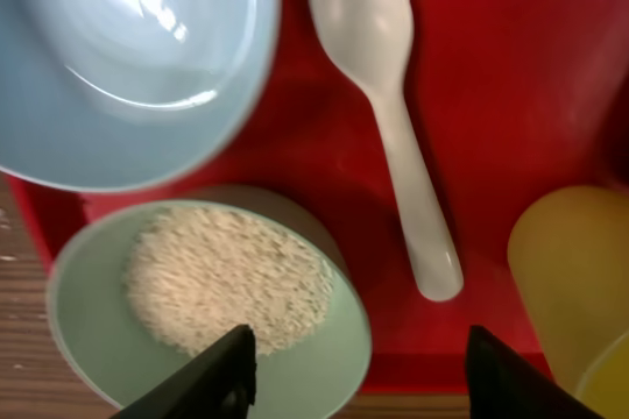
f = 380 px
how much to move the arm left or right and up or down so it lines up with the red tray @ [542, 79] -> Right 7.2 cm / up 5.3 cm.
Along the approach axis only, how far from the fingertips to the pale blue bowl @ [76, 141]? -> 5.9 cm.
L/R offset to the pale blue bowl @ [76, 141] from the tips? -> Left 10.1 cm.
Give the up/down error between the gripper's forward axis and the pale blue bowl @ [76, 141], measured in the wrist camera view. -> Up 3.6 cm.
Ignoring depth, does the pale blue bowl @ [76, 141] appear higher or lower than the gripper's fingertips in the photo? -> Higher.
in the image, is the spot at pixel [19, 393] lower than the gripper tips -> Yes.
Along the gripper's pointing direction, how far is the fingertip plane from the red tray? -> 8.7 cm.
